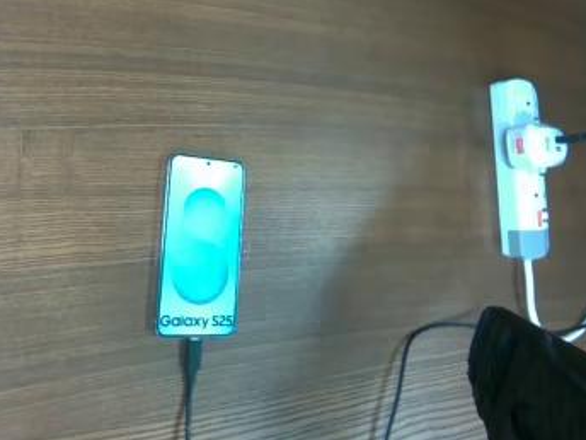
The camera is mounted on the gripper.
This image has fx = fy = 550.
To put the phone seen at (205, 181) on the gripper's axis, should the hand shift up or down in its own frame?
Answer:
down
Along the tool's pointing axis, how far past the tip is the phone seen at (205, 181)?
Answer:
12.9 in
